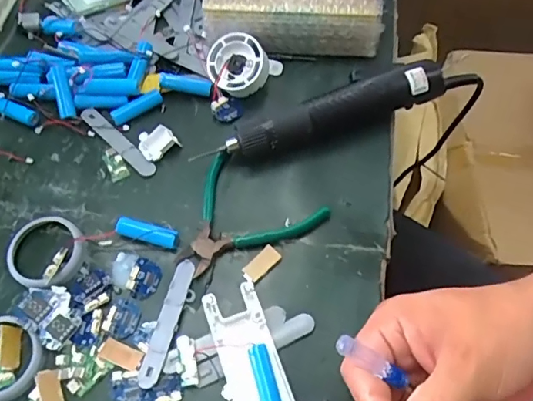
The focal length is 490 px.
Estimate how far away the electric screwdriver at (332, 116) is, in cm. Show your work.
Edge pixels: (192, 160), (442, 71)
Real span across the view ≈ 23.5 cm
Span in pixels = sqrt((442 - 192)^2 + (160 - 71)^2) = 265 px
Distance from the camera = focal length * real span / span in pixels = 490 * 23.5 / 265 = 43.5 cm
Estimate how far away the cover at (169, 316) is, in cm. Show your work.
Edge pixels: (189, 259), (143, 389)
Real span across the view ≈ 10.0 cm
Span in pixels = sqrt((189 - 143)^2 + (389 - 259)^2) = 138 px
Distance from the camera = focal length * real span / span in pixels = 490 * 10.0 / 138 = 35.5 cm
